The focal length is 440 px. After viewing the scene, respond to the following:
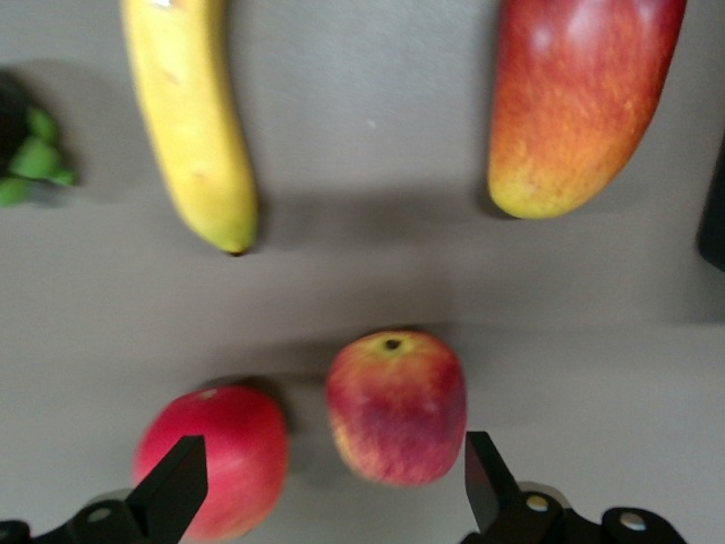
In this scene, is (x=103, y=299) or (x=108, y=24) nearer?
(x=108, y=24)

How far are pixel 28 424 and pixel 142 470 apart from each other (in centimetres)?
12.5

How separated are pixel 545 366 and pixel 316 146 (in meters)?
0.17

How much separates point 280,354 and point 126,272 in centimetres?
9.6

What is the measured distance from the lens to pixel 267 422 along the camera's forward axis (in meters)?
0.23

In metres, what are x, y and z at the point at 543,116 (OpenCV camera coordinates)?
(0.065, -0.059, 0.159)

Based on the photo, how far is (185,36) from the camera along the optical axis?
6.63 inches

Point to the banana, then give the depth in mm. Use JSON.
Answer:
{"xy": [186, 113], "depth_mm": 178}

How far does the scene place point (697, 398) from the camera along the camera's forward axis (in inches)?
9.98

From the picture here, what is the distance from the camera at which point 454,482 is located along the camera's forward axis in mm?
284

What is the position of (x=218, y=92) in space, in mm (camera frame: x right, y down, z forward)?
(-61, -76, 181)

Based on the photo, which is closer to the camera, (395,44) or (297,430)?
(395,44)

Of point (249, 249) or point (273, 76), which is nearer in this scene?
point (273, 76)

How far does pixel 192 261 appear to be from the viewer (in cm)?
23.7

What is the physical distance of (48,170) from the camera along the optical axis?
202 millimetres

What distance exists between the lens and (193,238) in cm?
23.2

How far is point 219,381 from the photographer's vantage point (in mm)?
263

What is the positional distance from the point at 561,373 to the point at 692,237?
97 mm

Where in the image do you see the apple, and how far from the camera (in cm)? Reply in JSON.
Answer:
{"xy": [398, 406], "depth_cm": 19.6}
